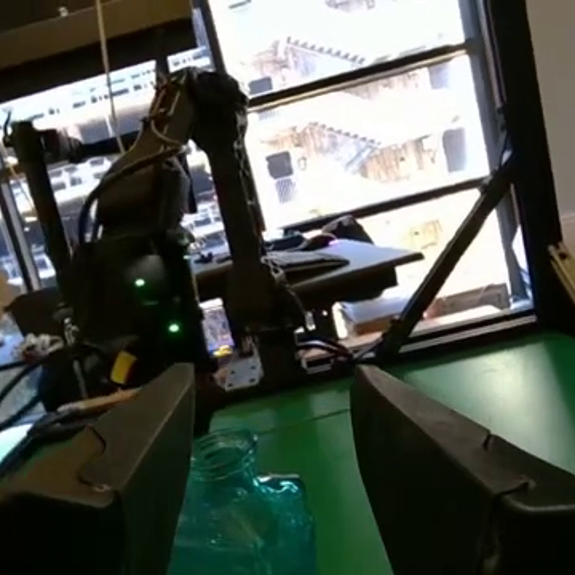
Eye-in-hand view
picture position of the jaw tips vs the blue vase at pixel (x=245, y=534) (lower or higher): higher
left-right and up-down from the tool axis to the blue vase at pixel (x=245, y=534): 0.003 m left, 0.153 m down
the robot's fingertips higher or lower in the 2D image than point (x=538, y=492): higher
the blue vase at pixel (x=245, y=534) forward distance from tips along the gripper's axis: 0.112 m
